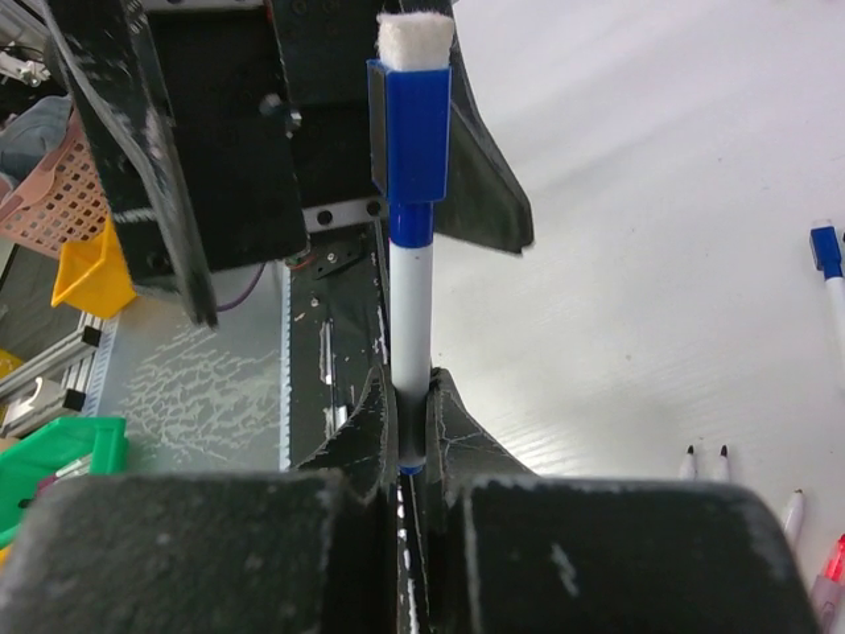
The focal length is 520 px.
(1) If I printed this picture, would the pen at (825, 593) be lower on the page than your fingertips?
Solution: yes
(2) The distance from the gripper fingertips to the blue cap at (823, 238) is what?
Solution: 30.6 centimetres
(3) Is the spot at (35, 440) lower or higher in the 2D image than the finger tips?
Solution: lower
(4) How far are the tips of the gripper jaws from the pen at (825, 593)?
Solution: 25.2 centimetres
